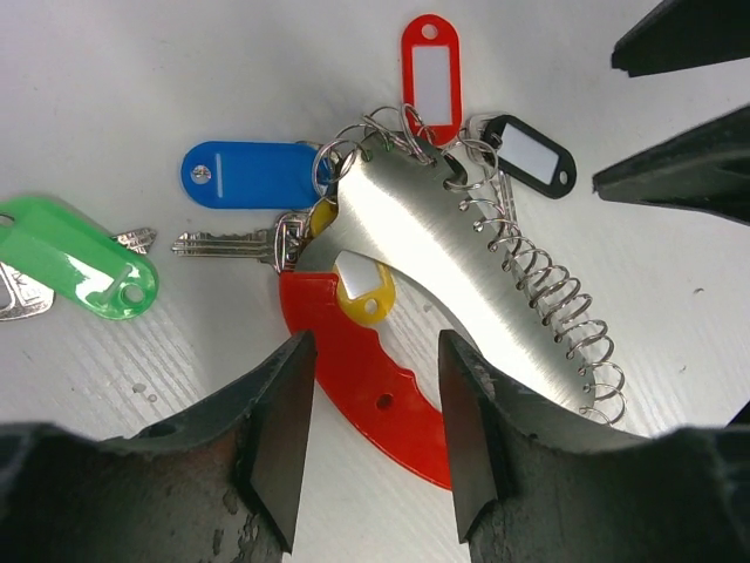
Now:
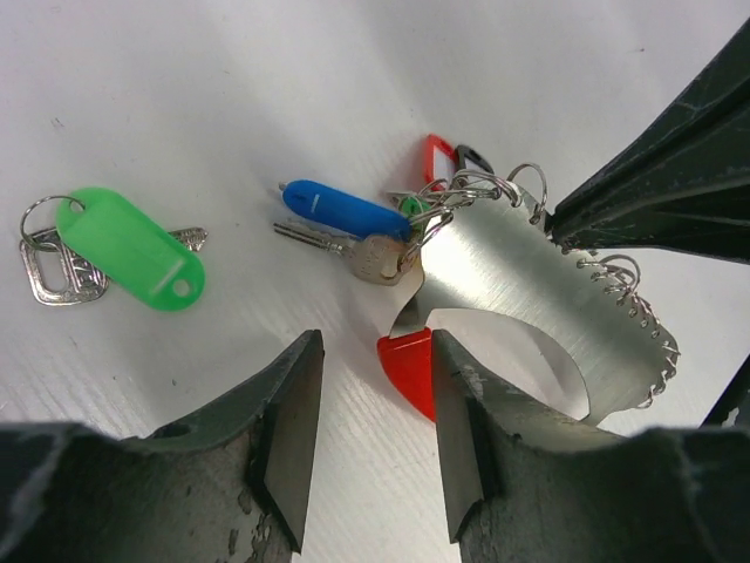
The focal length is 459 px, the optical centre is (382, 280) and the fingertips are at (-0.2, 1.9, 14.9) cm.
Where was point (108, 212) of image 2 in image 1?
[40, 223]
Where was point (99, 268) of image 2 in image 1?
[39, 280]
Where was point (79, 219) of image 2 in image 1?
[11, 233]
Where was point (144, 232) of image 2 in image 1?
[83, 240]
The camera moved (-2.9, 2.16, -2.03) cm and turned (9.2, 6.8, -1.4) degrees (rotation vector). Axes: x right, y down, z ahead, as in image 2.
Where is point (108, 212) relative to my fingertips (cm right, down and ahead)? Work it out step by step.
Match in image 1: (40, 223)
Lens distortion: small
Without the rotation = (40, 223) rotated by (-9.2, -6.8, 1.4) degrees = (-49, 285)
Shift in x = -49 − 108 = -157 px
Pixels from centre = -49 − 382 = -431 px
Depth = (focal length × move right − pixels from centre × move ahead) / shift = (459 × (-2.9) − (-431) × (-2.03)) / (-157) = (-1331.1 − 874.93) / (-157) = -2206.03 / (-157) = 14.1 cm
Right of the camera = (x − centre x) × depth / focal length = (108 − 382) × 14.1 / 459 = -8.4 cm
Down from the camera = (y − centre y) × depth / focal length = (212 − 280) × 14.1 / 459 = -2.1 cm
From the fingertips = (right, down, depth) − fingertips = (-8.4, -2.1, 14.1) − (-0.2, 1.9, 14.9) = (-8.2, -4.0, -0.8) cm
Between the fingers? no
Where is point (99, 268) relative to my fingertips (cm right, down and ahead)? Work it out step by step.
Match in image 1: (39, 280)
Lens distortion: small
Without the rotation = (39, 280) rotated by (-9.2, -6.8, 1.4) degrees = (-61, 348)
Shift in x = -61 − 99 = -160 px
Pixels from centre = -61 − 382 = -443 px
Depth = (focal length × move right − pixels from centre × move ahead) / shift = (459 × (-2.9) − (-443) × (-2.03)) / (-160) = (-1331.1 − 899.29) / (-160) = -2230.39 / (-160) = 13.9 cm
Right of the camera = (x − centre x) × depth / focal length = (99 − 382) × 13.9 / 459 = -8.6 cm
Down from the camera = (y − centre y) × depth / focal length = (268 − 280) × 13.9 / 459 = -0.4 cm
From the fingertips = (right, down, depth) − fingertips = (-8.6, -0.4, 13.9) − (-0.2, 1.9, 14.9) = (-8.4, -2.3, -1.0) cm
Between the fingers? no
